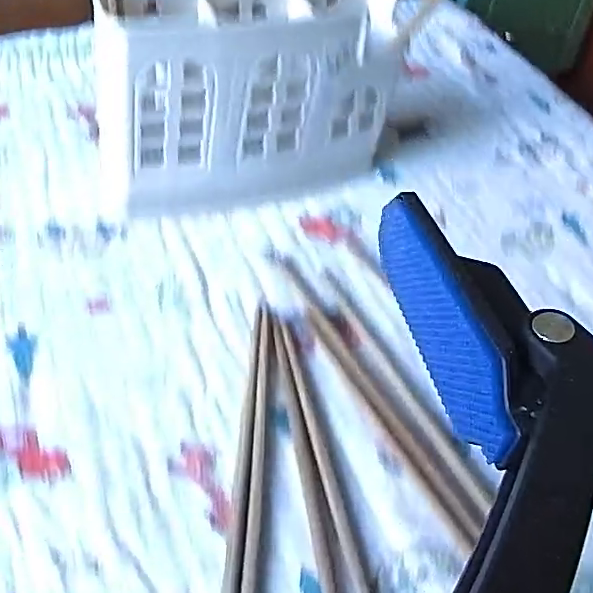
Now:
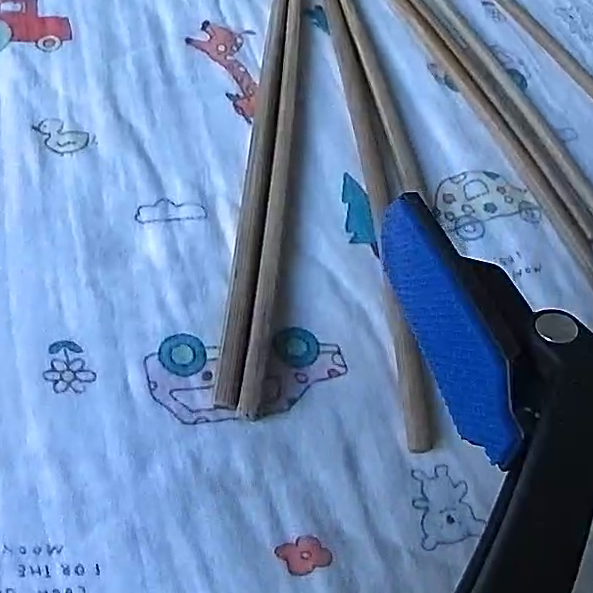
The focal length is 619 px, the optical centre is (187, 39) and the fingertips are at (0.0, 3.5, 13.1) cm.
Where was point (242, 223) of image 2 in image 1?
out of view
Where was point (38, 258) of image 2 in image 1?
out of view
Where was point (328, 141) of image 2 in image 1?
[289, 541]
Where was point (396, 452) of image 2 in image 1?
out of view
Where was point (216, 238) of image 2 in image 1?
out of view
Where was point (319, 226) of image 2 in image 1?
out of view
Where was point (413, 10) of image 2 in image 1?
[367, 396]
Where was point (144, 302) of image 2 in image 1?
out of view
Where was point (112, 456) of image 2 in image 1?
out of view
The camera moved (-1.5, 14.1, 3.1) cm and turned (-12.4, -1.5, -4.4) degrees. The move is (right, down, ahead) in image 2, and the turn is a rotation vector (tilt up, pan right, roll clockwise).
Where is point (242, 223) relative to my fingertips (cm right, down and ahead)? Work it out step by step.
Match in image 1: out of view, so can't triangulate
Estimated depth ≈ 18.5 cm
Right of the camera ≈ 1.7 cm
Down from the camera ≈ 5.7 cm
From the fingertips = (right, down, depth) - fingertips = (1.7, 5.7, 18.5) - (0.0, 3.5, 13.1) = (1.7, 2.2, 5.4) cm
Would closing now pinch that exact spot? no
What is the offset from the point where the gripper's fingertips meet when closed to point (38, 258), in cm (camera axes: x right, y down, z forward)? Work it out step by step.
Match in image 1: out of view, so can't triangulate
Estimated depth ≈ 17.1 cm
Right of the camera ≈ -4.4 cm
Down from the camera ≈ 6.5 cm
From the fingertips = (right, down, depth) - fingertips = (-4.4, 6.5, 17.1) - (0.0, 3.5, 13.1) = (-4.4, 3.0, 4.0) cm
Would closing now pinch that exact spot? no
